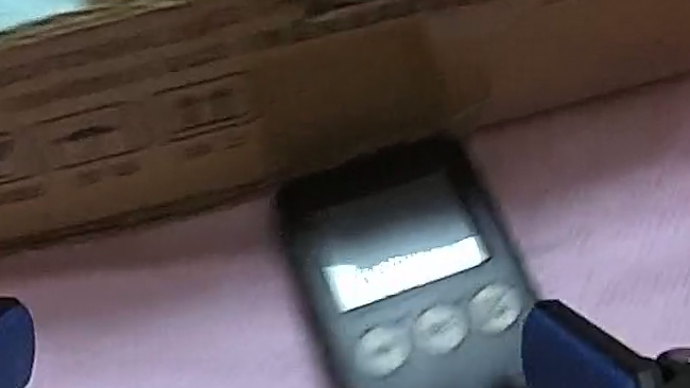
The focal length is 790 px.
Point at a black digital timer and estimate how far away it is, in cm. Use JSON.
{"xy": [411, 274], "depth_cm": 17.9}
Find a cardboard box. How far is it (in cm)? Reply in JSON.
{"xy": [606, 1], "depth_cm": 16.6}
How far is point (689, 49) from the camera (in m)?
0.20
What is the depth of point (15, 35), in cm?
13.1
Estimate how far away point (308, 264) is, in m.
0.18
